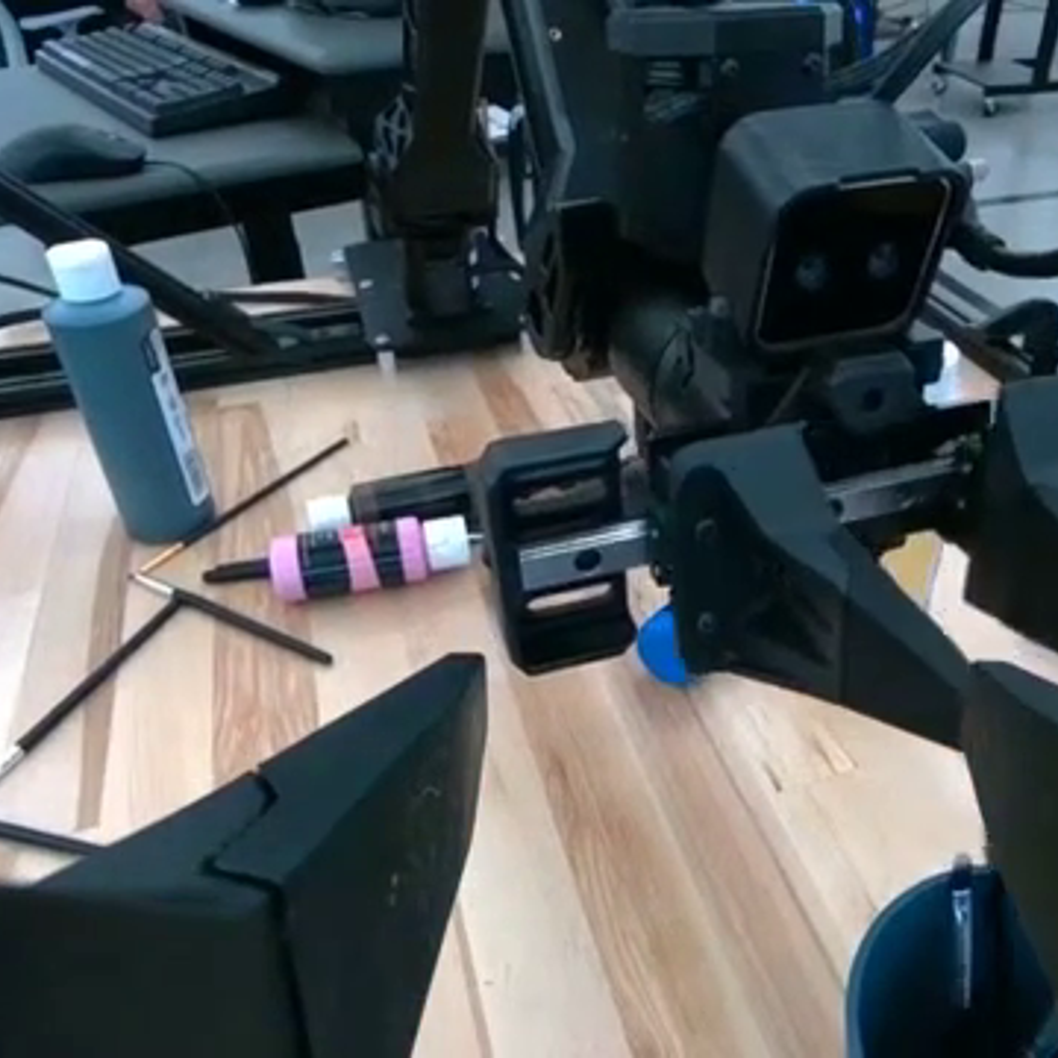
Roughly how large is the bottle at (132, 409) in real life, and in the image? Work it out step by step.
True span: about 16.3 cm
Endpoints: (72, 242), (180, 538)
Span in pixels = sqrt((180 - 72)^2 + (538 - 242)^2) = 315 px
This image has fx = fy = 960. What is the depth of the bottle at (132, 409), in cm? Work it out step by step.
Depth = focal length * true span / span in pixels = 960 * 16.3 / 315 = 49.7 cm
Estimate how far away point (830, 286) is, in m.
0.22
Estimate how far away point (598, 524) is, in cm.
21.9
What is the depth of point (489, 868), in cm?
37.3
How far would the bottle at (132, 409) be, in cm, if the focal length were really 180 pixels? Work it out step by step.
Depth = focal length * true span / span in pixels = 180 * 16.3 / 315 = 9.3 cm
